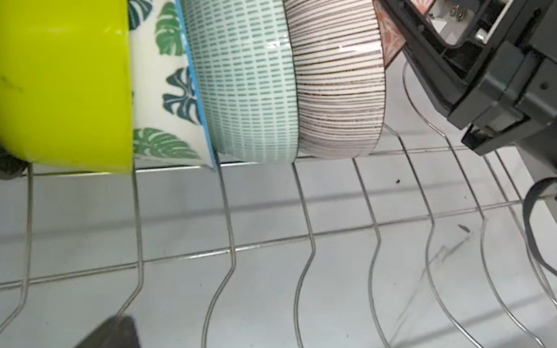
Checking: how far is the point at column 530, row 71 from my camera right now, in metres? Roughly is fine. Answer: 0.16 m
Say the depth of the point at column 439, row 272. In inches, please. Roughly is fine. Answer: 12 in
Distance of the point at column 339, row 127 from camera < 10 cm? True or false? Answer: false
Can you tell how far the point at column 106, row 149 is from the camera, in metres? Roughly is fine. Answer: 0.19 m
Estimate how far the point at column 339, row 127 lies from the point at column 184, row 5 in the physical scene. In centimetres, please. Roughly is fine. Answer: 8 cm
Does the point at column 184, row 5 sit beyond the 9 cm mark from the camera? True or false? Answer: true
